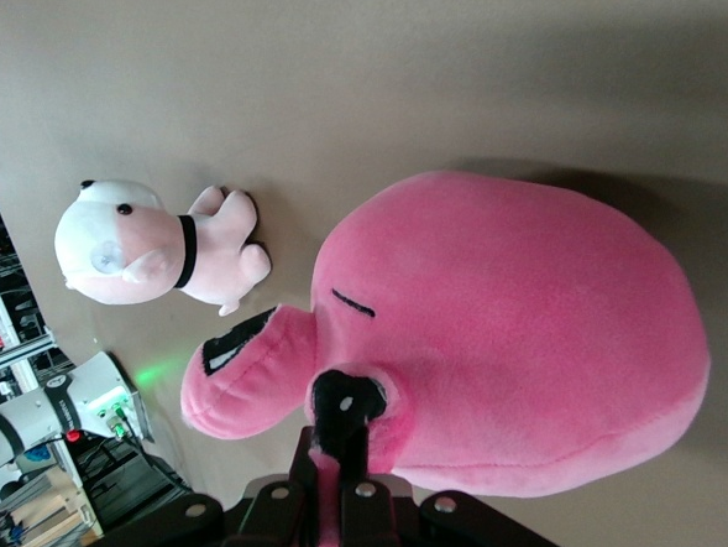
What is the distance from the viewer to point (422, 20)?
0.290 m

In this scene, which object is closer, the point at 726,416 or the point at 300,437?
the point at 300,437

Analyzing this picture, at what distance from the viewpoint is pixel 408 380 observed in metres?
0.166

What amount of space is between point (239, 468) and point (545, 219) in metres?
0.773

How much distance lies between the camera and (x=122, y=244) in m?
0.394

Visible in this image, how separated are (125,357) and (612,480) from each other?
101.3cm

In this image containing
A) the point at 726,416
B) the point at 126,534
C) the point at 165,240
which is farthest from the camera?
the point at 165,240

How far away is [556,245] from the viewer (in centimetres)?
17.8

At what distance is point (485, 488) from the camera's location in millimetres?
170

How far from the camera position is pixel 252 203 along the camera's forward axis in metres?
0.479

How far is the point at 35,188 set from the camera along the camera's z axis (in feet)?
3.491

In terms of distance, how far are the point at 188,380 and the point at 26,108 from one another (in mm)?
986

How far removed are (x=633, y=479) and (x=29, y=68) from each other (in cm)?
101.1

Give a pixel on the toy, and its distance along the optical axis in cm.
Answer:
[525,339], 16.4 cm

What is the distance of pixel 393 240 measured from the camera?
0.192m

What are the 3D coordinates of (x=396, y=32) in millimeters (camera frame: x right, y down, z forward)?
(21, -154, 306)

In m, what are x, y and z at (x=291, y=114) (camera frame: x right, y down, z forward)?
(-0.061, -0.133, 0.400)

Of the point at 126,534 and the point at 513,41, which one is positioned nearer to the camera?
the point at 126,534
